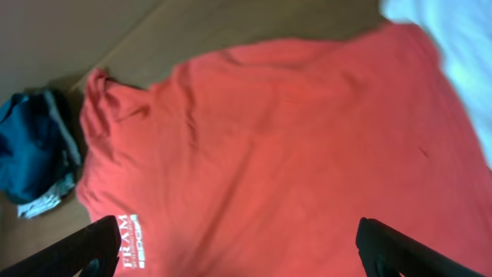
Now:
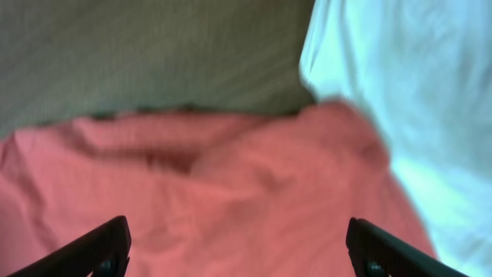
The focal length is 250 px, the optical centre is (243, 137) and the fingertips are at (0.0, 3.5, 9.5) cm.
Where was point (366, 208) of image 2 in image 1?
[421, 99]
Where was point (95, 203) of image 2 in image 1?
[227, 103]
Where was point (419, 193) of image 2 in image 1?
[466, 86]
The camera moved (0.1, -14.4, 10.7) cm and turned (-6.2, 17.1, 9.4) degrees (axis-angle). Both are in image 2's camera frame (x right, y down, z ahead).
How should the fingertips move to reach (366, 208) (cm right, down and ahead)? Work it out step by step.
Match in image 1: (421, 99)
Lens distortion: small
Corrected for the turn = (421, 99) rotated by (6.2, -17.1, -9.4) degrees = (320, 58)
Shift in y = 58 − 208 = -150 px
Pixels from centre = 58 − 137 = -79 px
Depth = (focal length × move down − pixels from centre × move ahead) / shift = (250 × (-14.4) − (-79) × 10.7) / (-150) = (-3600 − (-845.3)) / (-150) = -2754.7 / (-150) = 18.4 cm
Right of the camera = (x − centre x) × depth / focal length = (366 − 243) × 18.4 / 250 = 9.1 cm
Down from the camera = (y − centre y) × depth / focal length = (208 − 137) × 18.4 / 250 = 5.2 cm
Offset = (right, down, depth) − fingertips = (9.1, 5.2, 18.4) − (0.0, 3.5, 9.5) = (9.1, 1.7, 8.9) cm
Between the fingers? no
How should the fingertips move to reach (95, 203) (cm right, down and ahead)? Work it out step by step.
Match in image 1: (227, 103)
Lens distortion: small
Corrected for the turn = (227, 103) rotated by (6.2, -17.1, -9.4) degrees = (139, 81)
Shift in y = 81 − 203 = -122 px
Pixels from centre = 81 − 137 = -56 px
Depth = (focal length × move down − pixels from centre × move ahead) / shift = (250 × (-14.4) − (-56) × 10.7) / (-122) = (-3600 − (-599.2)) / (-122) = -3000.8 / (-122) = 24.6 cm
Right of the camera = (x − centre x) × depth / focal length = (95 − 243) × 24.6 / 250 = -14.6 cm
Down from the camera = (y − centre y) × depth / focal length = (203 − 137) × 24.6 / 250 = 6.5 cm
Offset = (right, down, depth) − fingertips = (-14.6, 6.5, 24.6) − (0.0, 3.5, 9.5) = (-14.6, 3.0, 15.1) cm
Between the fingers? no
